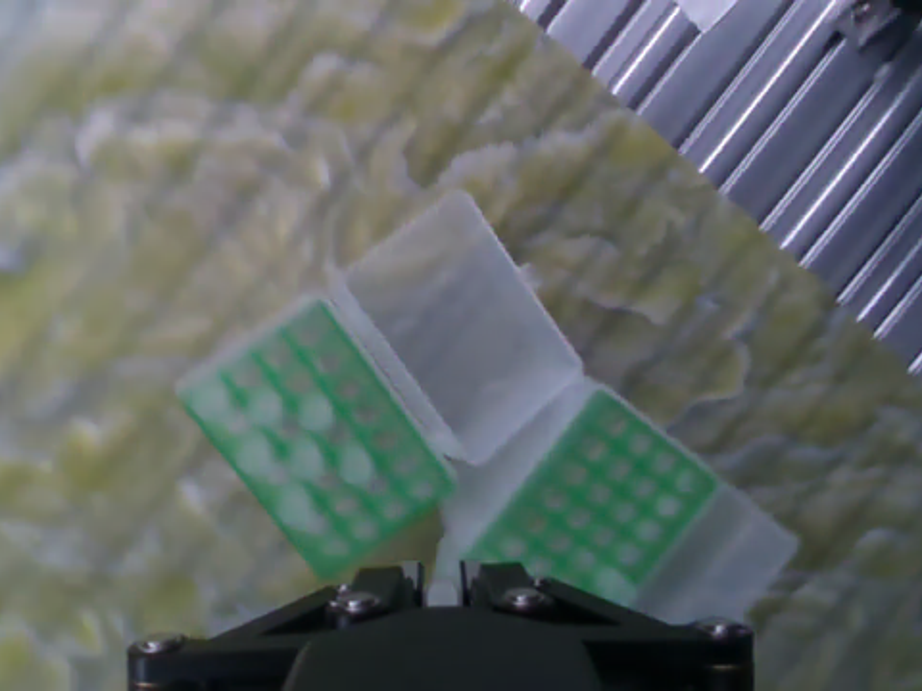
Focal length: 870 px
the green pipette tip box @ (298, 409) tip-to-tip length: 12.3 cm
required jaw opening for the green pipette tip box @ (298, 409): 8.3 cm
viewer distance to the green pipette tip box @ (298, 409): 42.5 cm
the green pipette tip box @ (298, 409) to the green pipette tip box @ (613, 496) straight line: 17.2 cm
